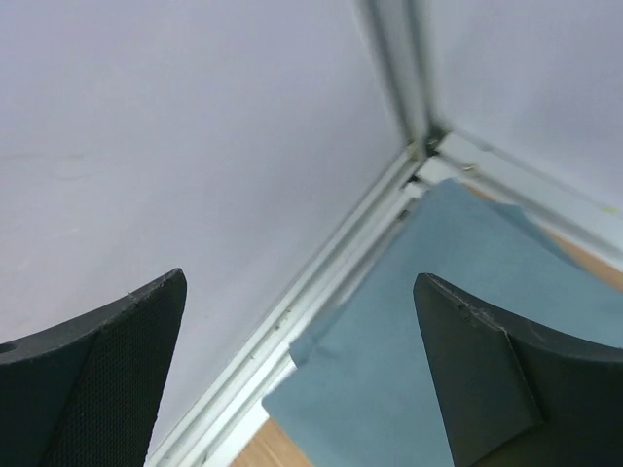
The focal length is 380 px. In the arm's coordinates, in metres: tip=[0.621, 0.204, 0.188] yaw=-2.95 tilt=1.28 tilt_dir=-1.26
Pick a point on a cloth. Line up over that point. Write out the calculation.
Cloth: pixel (357, 404)
Going straight down, the gripper lands at: (375, 328)
Offset right in the picture ≈ -0.016 m
Offset up in the picture ≈ -0.049 m
Picture right, in the arm's axes = (cos(yaw), sin(yaw)) = (cos(-2.95), sin(-2.95)) = (-0.982, -0.190)
Picture up, in the arm's axes = (-sin(yaw), cos(yaw)) = (0.190, -0.982)
Move = offset right × picture right + offset up × picture up = -0.016 × (-0.982, -0.190) + (-0.049) × (0.190, -0.982) = (0.006, 0.051) m
Goal = tip + move = (0.621, 0.204) + (0.006, 0.051) = (0.627, 0.255) m
Distance to move = √(0.006² + 0.051²) = 0.051 m
Already lined up (within 0.02 m)? 0.051 ≥ 0.02, so no
